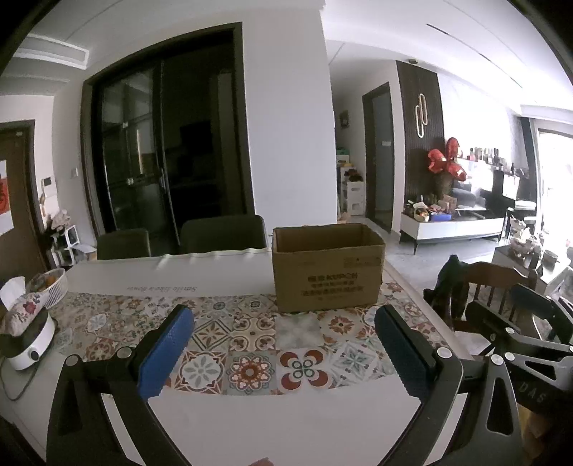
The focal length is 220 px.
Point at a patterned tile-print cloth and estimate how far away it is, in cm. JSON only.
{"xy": [243, 348], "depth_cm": 38.5}
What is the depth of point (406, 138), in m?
2.067
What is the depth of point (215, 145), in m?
1.532
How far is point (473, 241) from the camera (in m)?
2.351
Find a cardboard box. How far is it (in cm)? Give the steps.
Location: (329, 266)
Opposite edges: (273, 270), (383, 263)
Span in pixels = sqrt((383 - 273)^2 + (270 - 263)^2) = 110 px
Actual span ≈ 22.6 cm
Depth = focal length * actual span / span in pixels = 220 * 22.6 / 110 = 45.2 cm
